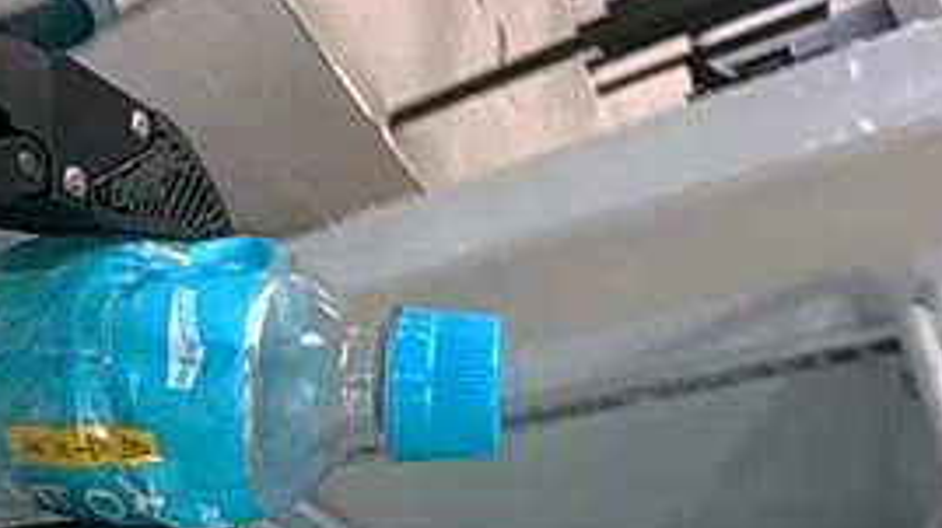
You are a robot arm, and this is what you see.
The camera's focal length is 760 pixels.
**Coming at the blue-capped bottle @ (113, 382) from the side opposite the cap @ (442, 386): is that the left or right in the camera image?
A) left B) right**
A) left

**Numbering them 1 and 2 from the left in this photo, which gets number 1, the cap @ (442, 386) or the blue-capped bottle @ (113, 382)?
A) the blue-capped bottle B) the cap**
A) the blue-capped bottle

